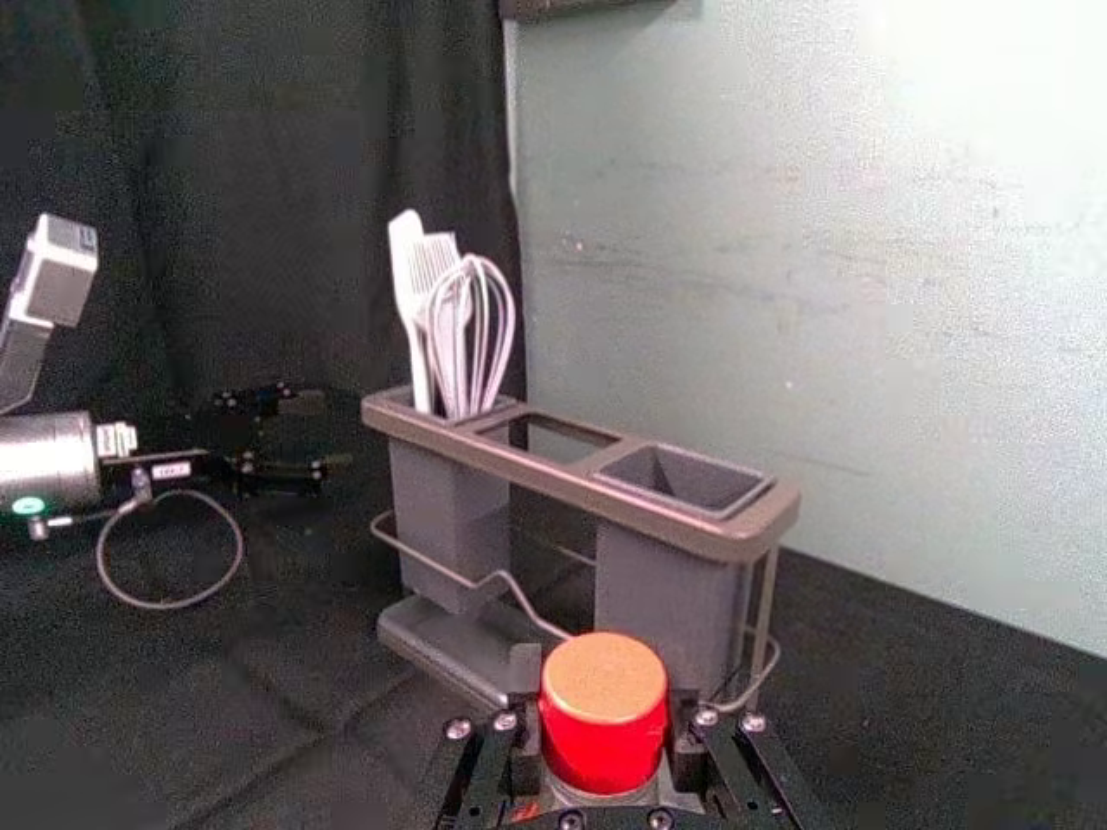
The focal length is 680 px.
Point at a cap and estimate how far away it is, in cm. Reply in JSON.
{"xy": [601, 709], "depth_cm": 13.3}
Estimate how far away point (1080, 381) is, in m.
0.632
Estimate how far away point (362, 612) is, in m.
0.462
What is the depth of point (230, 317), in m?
0.868
